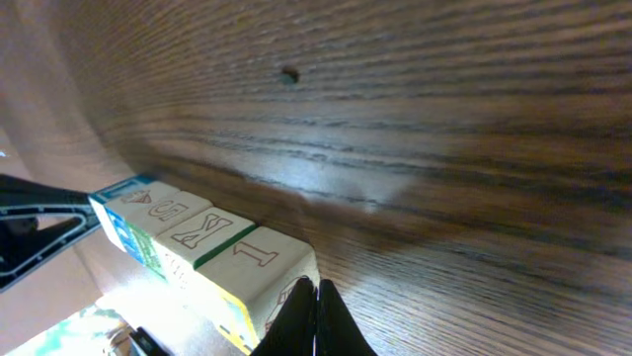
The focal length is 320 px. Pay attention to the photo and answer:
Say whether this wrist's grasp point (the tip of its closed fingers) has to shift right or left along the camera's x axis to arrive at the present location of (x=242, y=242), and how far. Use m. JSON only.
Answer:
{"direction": "left", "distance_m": 0.025}

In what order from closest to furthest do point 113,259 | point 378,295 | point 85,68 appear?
1. point 378,295
2. point 85,68
3. point 113,259

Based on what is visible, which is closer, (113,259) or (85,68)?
(85,68)

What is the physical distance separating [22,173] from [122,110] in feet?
2.39

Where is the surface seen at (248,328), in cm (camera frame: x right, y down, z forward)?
(-2.0, 4.6, 9.7)

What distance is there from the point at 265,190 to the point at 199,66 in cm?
4.9

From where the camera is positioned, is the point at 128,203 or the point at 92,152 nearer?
the point at 128,203

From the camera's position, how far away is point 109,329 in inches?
85.99

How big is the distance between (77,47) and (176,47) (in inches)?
4.42

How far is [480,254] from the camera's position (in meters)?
0.07

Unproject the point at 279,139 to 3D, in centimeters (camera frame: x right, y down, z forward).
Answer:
(-1.0, -1.1, 9.9)

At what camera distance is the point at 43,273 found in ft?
2.37

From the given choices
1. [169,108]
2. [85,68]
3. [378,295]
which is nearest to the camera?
[378,295]

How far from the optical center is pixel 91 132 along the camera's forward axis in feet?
0.78

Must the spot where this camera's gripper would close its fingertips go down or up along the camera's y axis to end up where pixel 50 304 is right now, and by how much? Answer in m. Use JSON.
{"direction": "down", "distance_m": 0.257}

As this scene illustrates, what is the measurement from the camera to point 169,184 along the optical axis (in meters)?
0.17

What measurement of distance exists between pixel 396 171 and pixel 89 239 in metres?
0.58

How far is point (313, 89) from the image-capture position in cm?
8.2

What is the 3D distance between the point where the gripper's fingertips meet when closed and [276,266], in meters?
0.01

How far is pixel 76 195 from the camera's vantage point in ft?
0.63

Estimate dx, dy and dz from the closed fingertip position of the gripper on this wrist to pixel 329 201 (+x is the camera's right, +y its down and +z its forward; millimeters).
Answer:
(5, -28, 1)

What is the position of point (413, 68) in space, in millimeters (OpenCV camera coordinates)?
(20, -21, 63)

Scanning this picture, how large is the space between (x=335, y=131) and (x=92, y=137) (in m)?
0.23

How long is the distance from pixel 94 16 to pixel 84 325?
2610 mm

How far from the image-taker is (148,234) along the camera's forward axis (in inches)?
5.08

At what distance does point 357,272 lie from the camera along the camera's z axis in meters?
0.10

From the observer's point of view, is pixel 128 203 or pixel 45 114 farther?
pixel 45 114
